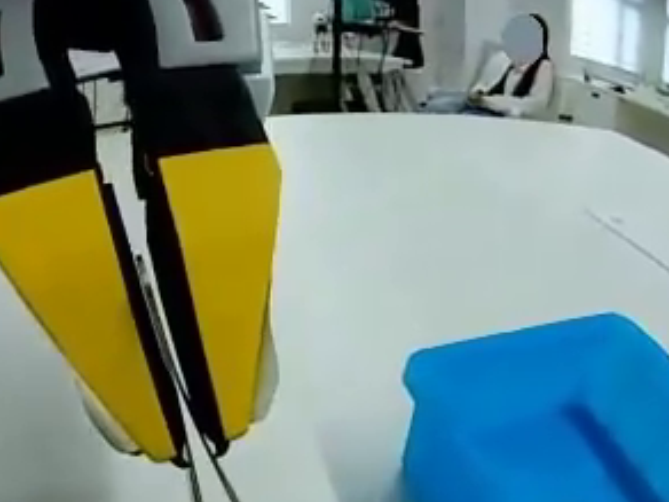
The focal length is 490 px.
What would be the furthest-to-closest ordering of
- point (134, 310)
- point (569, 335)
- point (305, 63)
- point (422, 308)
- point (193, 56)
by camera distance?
point (305, 63) > point (422, 308) > point (569, 335) > point (193, 56) > point (134, 310)

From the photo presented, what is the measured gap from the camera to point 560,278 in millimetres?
337

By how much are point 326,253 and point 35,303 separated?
286mm

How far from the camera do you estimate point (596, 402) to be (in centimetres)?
20.2

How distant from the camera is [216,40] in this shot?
0.093 metres

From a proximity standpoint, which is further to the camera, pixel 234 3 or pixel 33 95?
pixel 234 3

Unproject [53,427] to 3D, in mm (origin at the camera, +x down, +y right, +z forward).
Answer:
(77, -125, 181)

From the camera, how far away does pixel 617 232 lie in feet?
1.427

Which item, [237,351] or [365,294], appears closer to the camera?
[237,351]

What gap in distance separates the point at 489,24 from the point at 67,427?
4608 millimetres

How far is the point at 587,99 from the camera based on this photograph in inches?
116.59

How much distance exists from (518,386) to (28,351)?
0.251m

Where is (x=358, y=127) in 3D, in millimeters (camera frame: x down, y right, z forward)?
(-193, 41, 741)

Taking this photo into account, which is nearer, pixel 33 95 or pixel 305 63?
pixel 33 95

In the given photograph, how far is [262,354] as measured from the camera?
73 millimetres

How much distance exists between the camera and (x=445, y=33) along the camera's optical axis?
444.0 centimetres

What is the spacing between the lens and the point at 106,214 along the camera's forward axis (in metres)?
0.069

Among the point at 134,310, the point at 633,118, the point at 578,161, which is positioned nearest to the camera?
the point at 134,310

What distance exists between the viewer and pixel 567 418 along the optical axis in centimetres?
20.4

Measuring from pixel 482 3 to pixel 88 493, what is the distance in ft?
15.520

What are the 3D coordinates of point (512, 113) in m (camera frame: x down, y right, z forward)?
(-0.713, 0.912, 2.294)

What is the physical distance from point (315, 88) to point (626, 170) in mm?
1932

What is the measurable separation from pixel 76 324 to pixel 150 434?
0.019 meters
